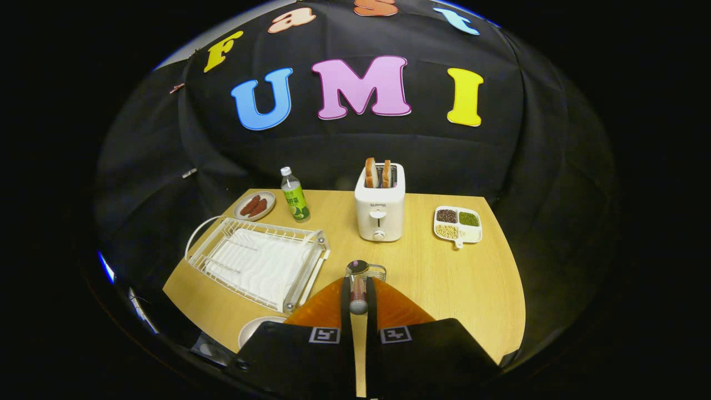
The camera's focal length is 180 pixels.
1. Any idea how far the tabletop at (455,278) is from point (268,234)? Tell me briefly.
Going straight from the tabletop at (455,278) to point (268,234) covers 55.9cm.
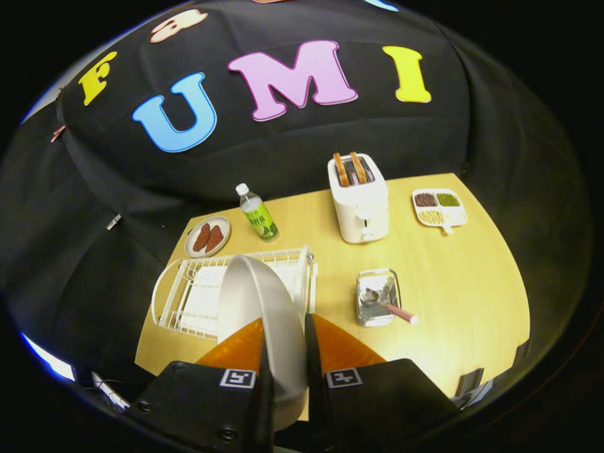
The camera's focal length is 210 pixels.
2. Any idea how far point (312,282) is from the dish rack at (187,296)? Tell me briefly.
Going straight from point (312,282) to the dish rack at (187,296) covers 38.4cm.
